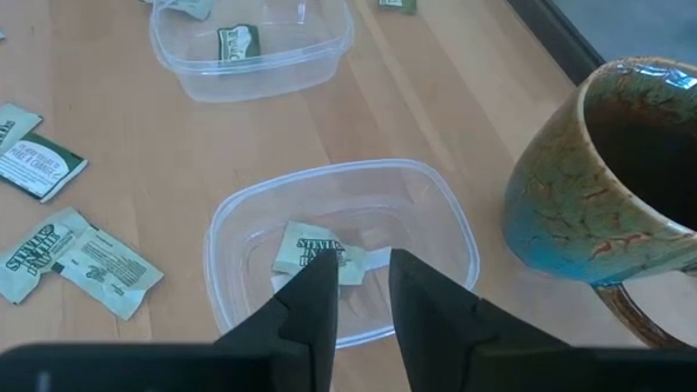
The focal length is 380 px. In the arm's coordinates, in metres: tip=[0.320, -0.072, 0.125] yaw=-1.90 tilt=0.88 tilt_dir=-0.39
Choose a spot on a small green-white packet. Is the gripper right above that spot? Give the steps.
Small green-white packet: at (37, 165)
Going straight down, the gripper lands at: (328, 355)
Error right in the image ≈ -0.205 m
Error up in the image ≈ 0.120 m
Image right, in the arm's axes = (cos(yaw), sin(yaw)) = (cos(-1.90), sin(-1.90)) = (-0.323, -0.946)
Image up, in the arm's axes = (-sin(yaw), cos(yaw)) = (0.946, -0.323)
Move = error right * image right + error up * image up = -0.205 * (-0.323, -0.946) + 0.120 * (0.946, -0.323) = (0.180, 0.155) m
Target = tip + move = (0.320, -0.072) + (0.180, 0.155) = (0.500, 0.083) m
Length of the move = sqrt(0.180^2 + 0.155^2) = 0.238 m
Lined up (within 0.02 m)? 0.238 >= 0.02, so no
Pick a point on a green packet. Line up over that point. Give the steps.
Green packet: at (238, 38)
Going straight down, the gripper lands at: (328, 355)
Error right in the image ≈ -0.079 m
Error up in the image ≈ 0.251 m
Image right, in the arm's axes = (cos(yaw), sin(yaw)) = (cos(-1.90), sin(-1.90)) = (-0.323, -0.946)
Image up, in the arm's axes = (-sin(yaw), cos(yaw)) = (0.946, -0.323)
Move = error right * image right + error up * image up = -0.079 * (-0.323, -0.946) + 0.251 * (0.946, -0.323) = (0.263, -0.006) m
Target = tip + move = (0.320, -0.072) + (0.263, -0.006) = (0.583, -0.078) m
Length of the move = sqrt(0.263^2 + (-0.006)^2) = 0.263 m
Already lined up (within 0.02 m)? 0.263 >= 0.02, so no
